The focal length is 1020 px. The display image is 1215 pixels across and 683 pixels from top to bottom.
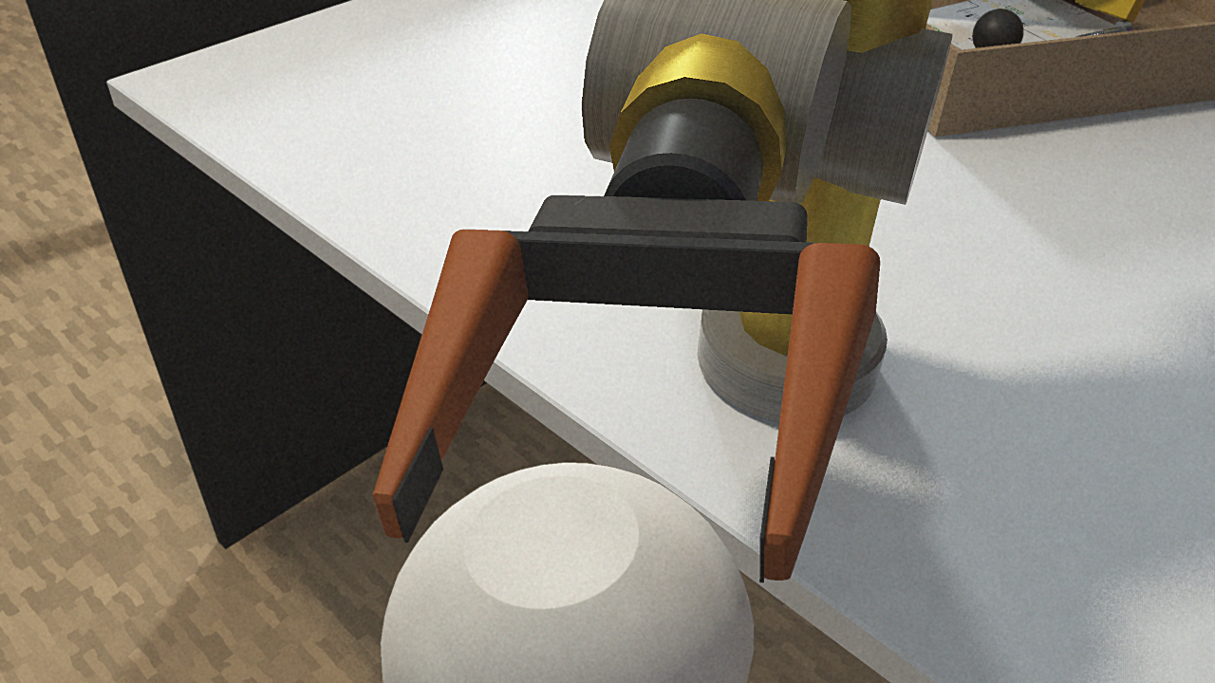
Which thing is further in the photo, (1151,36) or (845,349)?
(1151,36)

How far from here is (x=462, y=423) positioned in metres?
1.61

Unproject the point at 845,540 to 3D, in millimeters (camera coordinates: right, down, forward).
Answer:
(125, 105, 536)

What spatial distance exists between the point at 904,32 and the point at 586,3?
2.042 feet

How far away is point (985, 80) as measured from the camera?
83.2cm

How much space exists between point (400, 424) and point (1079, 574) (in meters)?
0.41

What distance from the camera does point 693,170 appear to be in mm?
334

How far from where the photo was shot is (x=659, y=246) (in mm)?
317

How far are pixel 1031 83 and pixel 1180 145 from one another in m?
0.14

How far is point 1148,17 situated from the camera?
1049 mm

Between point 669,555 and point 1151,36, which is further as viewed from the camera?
point 1151,36

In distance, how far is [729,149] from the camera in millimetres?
347

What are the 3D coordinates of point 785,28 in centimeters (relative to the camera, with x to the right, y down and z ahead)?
(6.9, -12.1, 39.5)

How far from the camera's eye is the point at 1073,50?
0.84 metres

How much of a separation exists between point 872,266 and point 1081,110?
2.293 feet

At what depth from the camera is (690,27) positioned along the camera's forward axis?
40.2 centimetres
